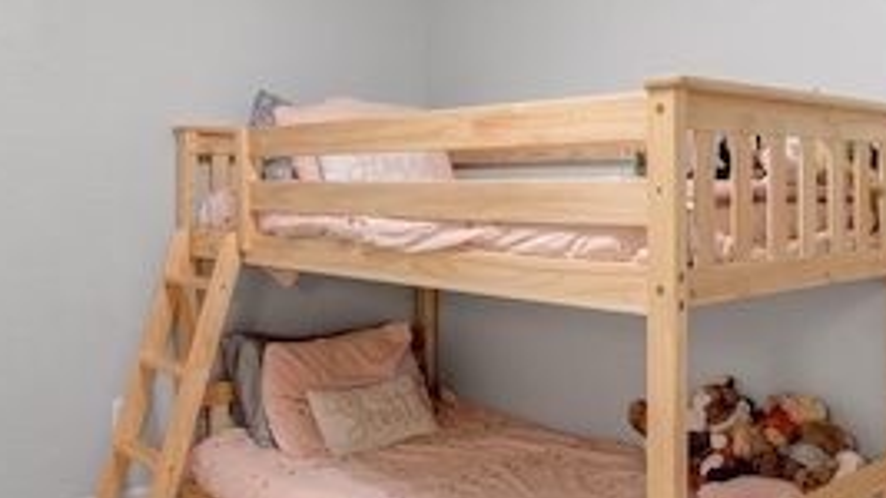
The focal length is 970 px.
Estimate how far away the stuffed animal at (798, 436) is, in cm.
245.8
